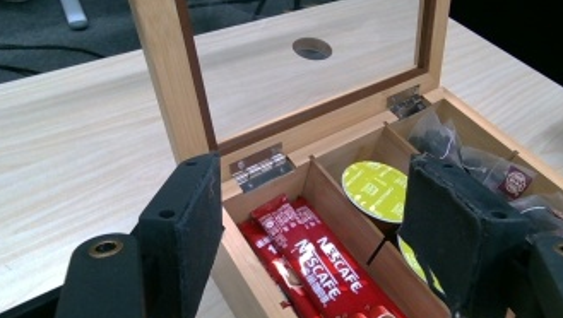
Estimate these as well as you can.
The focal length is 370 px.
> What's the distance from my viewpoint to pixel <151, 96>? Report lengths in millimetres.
373
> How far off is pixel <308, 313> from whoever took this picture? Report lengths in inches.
7.9
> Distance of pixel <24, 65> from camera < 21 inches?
no
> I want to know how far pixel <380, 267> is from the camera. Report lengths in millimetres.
217
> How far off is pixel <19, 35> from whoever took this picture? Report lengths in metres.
1.420
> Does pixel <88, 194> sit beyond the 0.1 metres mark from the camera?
yes
